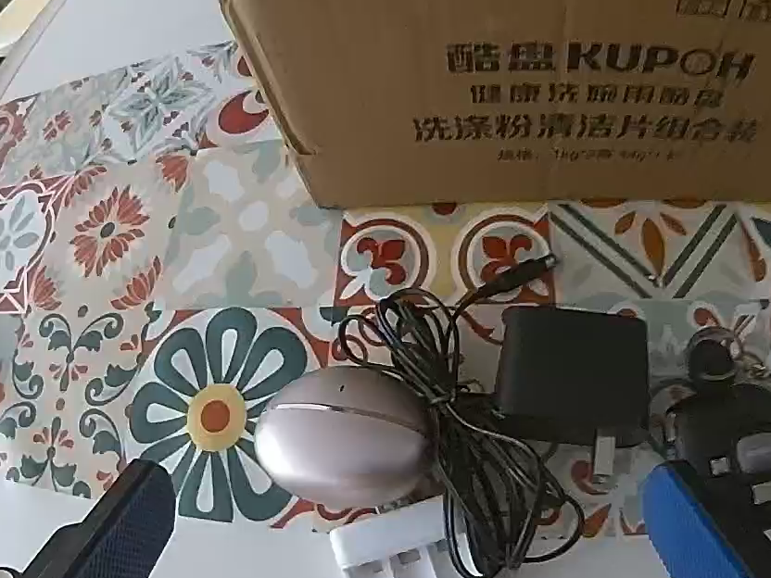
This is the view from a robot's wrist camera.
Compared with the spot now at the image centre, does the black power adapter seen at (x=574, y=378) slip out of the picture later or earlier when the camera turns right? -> Later
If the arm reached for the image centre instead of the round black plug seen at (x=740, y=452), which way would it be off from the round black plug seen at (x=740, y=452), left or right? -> Left
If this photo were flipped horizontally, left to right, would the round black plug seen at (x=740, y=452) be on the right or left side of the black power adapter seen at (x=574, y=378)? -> Left
